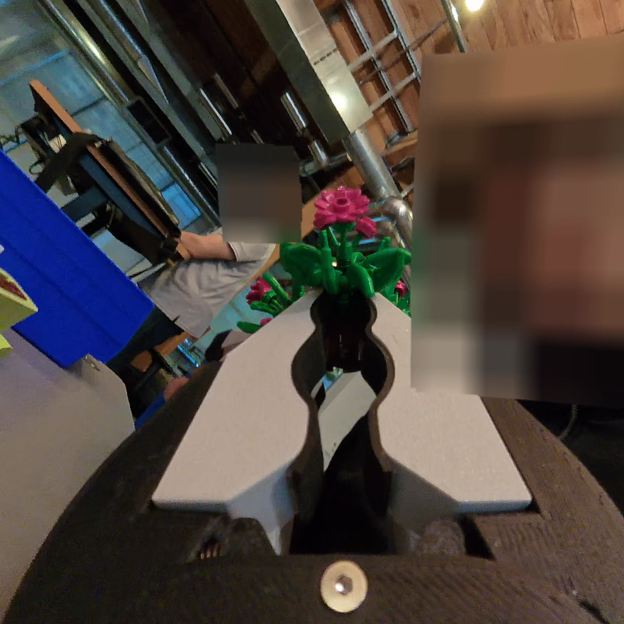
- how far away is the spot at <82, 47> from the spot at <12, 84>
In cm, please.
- ~99.7 centimeters
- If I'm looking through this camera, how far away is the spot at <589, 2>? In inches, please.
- ~77.0 inches
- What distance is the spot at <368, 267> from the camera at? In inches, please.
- ~4.9 inches
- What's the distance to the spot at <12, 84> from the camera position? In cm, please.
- ~543.7 centimeters
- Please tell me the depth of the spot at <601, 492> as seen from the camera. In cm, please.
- ~6.0 centimeters
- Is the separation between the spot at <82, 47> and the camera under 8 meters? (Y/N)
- Y
